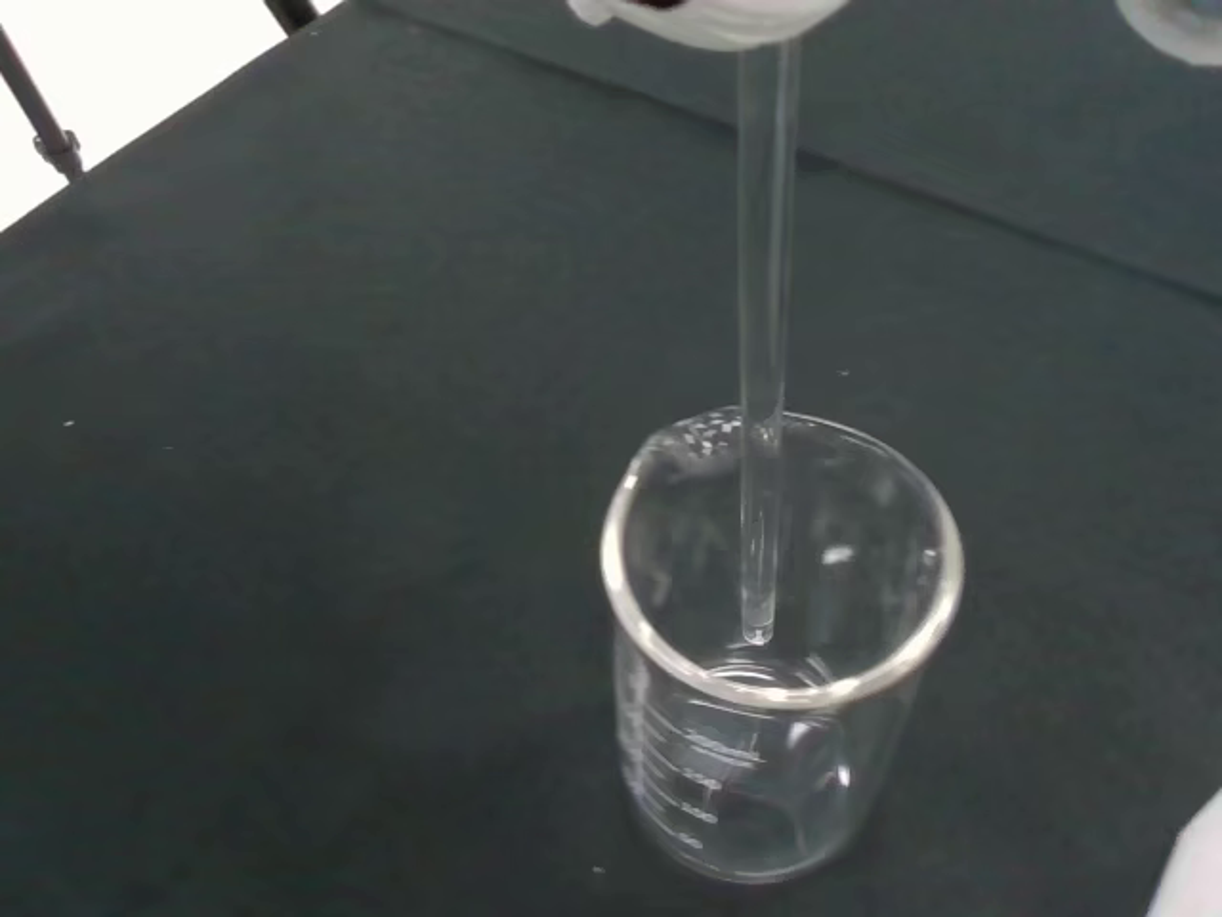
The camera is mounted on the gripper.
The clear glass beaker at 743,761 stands 9.5 cm high.
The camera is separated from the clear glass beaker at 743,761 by 22.7 cm.
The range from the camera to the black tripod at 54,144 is 101.3 cm.
